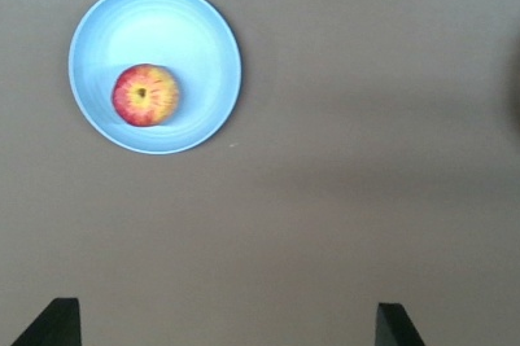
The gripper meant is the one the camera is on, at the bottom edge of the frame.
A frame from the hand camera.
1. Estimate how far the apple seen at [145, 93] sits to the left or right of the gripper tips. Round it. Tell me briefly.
About 12cm left, I think.
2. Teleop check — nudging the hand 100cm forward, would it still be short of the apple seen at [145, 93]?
nope
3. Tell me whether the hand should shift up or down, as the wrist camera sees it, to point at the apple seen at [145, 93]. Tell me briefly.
Should be up.
